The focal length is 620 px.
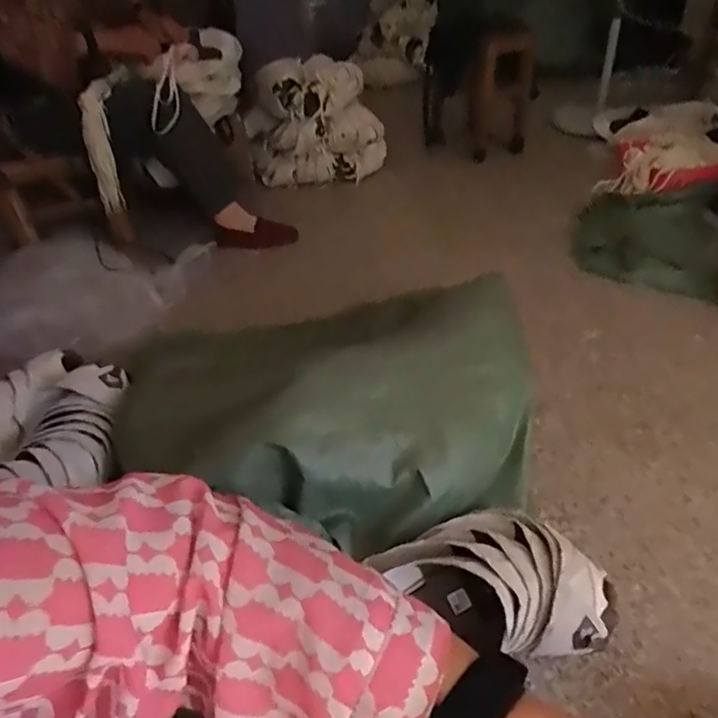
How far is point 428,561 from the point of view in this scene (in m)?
0.802

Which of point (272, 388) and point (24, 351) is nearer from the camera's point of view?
point (272, 388)

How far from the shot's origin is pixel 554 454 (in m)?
1.121

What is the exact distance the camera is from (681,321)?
1.366 meters

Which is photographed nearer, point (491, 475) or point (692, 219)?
point (491, 475)

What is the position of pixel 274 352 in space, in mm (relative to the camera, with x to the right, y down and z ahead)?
(-154, -11, 1128)

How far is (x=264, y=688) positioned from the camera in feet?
0.846

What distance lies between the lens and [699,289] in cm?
142.1

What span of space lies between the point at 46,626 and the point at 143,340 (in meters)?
1.116

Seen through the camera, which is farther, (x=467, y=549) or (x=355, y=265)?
(x=355, y=265)

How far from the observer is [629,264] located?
5.029ft

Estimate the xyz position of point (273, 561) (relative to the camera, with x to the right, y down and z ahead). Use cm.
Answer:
(-3.7, 8.7, 26.7)

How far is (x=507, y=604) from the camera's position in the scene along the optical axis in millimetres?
751

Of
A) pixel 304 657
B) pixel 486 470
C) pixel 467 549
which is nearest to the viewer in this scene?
pixel 304 657

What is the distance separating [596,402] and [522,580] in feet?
1.730

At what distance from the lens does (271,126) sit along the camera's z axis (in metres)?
1.720

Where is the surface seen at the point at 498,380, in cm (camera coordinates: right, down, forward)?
(22.2, 3.4, 98.3)

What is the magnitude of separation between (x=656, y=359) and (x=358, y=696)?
1232mm

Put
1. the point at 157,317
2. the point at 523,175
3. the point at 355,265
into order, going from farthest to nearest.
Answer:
1. the point at 523,175
2. the point at 355,265
3. the point at 157,317

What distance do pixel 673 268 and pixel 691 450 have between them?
0.572m

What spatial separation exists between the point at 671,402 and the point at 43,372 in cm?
116.6

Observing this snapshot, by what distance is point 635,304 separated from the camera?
4.710 feet

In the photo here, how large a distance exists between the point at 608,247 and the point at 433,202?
49.0 cm
